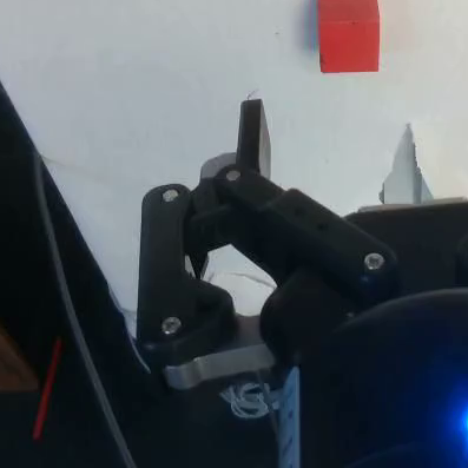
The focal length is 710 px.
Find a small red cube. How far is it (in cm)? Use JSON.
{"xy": [347, 8], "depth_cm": 56.5}
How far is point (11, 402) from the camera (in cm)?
178.8
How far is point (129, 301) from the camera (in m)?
0.925
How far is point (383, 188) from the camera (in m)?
0.761
